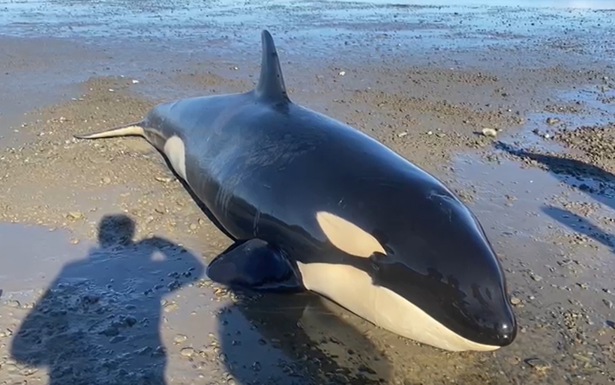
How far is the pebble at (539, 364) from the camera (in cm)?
415.6
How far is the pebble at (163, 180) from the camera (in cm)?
729.7
